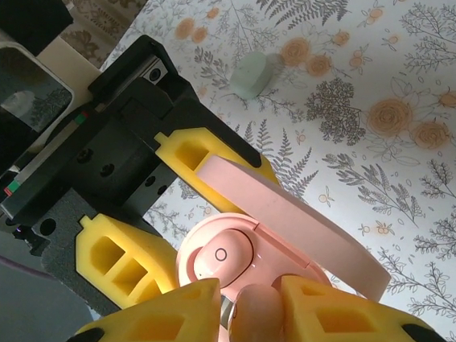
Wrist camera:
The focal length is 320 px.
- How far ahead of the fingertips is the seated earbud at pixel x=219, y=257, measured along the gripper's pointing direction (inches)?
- 0.4 in.
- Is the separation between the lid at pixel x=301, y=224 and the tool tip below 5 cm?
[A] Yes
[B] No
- [A] Yes
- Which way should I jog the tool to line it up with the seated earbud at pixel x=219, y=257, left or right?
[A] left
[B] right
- [A] left
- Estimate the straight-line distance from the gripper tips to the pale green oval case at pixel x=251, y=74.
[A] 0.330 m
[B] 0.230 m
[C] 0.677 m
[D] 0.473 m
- [A] 0.330 m
